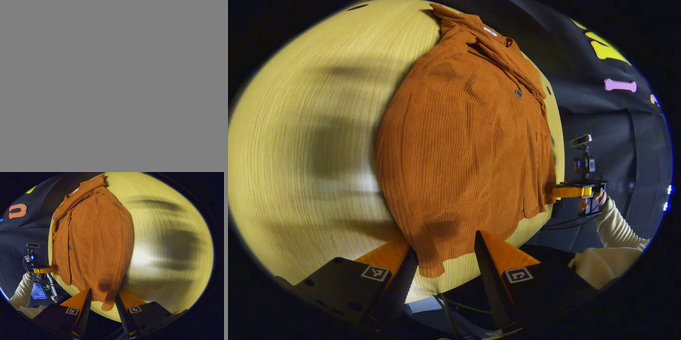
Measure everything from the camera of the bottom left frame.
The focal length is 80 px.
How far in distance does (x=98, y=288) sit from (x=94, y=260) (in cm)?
7.4

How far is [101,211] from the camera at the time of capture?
0.471ft

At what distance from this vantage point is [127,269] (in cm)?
13.2

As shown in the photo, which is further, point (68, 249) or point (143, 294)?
point (68, 249)

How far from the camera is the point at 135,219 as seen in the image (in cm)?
11.5

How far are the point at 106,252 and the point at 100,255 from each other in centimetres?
1.7

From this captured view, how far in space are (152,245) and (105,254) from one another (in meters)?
0.089

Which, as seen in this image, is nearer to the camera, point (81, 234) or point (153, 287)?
point (153, 287)

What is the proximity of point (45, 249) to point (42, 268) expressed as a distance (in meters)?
0.842

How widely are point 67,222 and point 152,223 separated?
10.96 inches

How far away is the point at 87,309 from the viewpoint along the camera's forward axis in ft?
0.223

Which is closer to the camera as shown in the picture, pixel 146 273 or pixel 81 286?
pixel 146 273

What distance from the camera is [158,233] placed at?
9.8 cm

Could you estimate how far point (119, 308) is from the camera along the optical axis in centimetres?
7.4

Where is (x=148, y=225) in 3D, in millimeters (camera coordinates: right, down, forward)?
(62, -58, 106)

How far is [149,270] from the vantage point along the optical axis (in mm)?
111

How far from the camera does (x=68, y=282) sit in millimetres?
246

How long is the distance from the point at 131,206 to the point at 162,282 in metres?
0.166

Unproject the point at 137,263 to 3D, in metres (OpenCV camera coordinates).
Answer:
(0.044, 0.014, 0.121)

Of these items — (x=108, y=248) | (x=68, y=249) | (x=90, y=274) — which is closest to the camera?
(x=108, y=248)

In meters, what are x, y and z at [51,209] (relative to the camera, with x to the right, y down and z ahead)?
(-0.571, -0.545, 0.424)

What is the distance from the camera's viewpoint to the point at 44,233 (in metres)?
0.643

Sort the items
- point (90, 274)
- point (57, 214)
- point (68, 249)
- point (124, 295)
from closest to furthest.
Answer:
point (124, 295)
point (90, 274)
point (68, 249)
point (57, 214)
